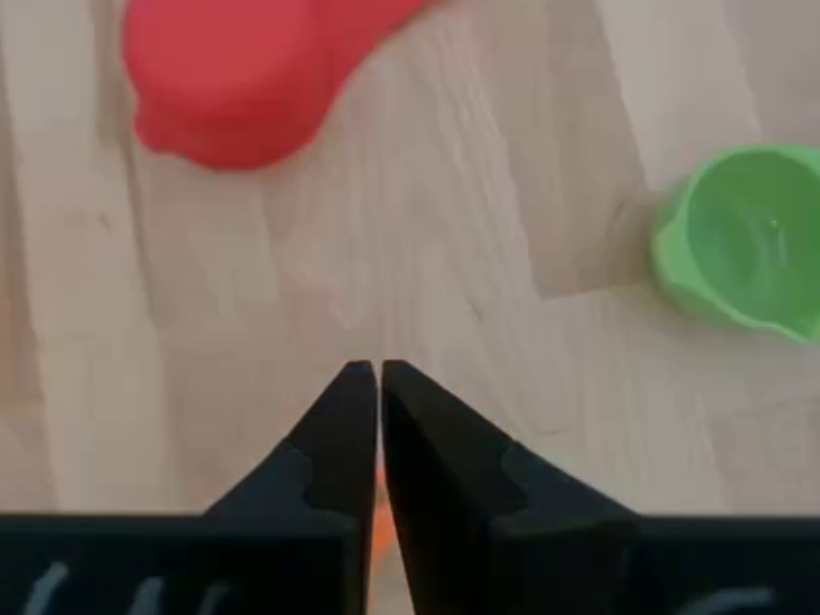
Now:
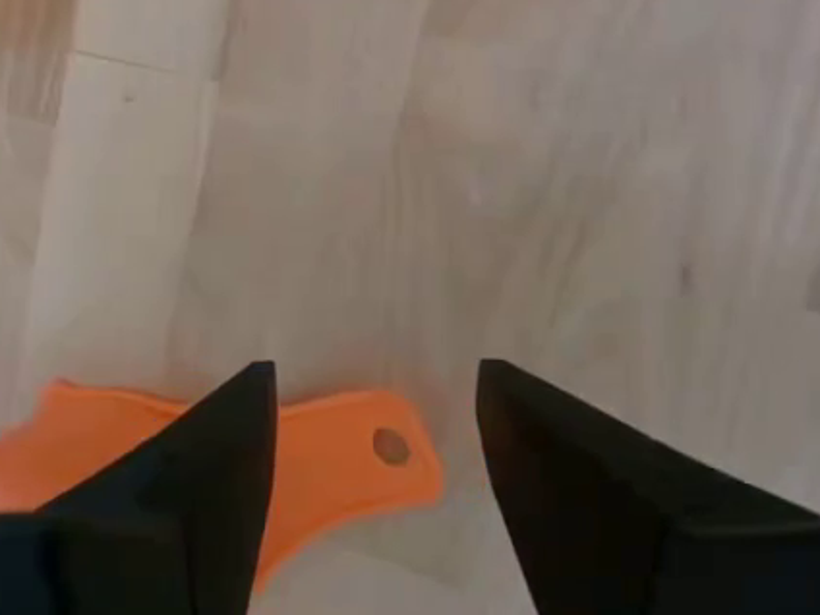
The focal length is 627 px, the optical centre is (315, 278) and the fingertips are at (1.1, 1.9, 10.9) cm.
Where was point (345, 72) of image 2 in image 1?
[235, 283]
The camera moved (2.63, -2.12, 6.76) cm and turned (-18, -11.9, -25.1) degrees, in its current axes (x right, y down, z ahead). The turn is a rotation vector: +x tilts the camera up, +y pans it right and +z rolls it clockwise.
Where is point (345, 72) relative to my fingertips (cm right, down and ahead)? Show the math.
Same point in image 1: (235, 283)
Lens distortion: small
With the camera's turn undone = (235, 283) rotated by (18, 11.9, 25.1) degrees = (412, 78)
Shift in x = 412 - 345 = 67 px
Pixels from centre = 412 - 315 = 97 px
Depth = (focal length * move right - pixels from centre * move ahead) / shift = (627 * 2.63 - 97 * 6.76) / 67 = (1649.01 - 655.72) / 67 = 993.29 / 67 = 14.8 cm
Right of the camera = (x - centre x) * depth / focal length = (345 - 315) * 14.8 / 627 = 0.7 cm
Down from the camera = (y - centre y) * depth / focal length = (72 - 278) * 14.8 / 627 = -4.9 cm
From the fingertips = (right, down, depth) - fingertips = (0.7, -4.9, 14.8) - (1.1, 1.9, 10.9) = (-0.4, -6.8, 3.9) cm
Between the fingers? no
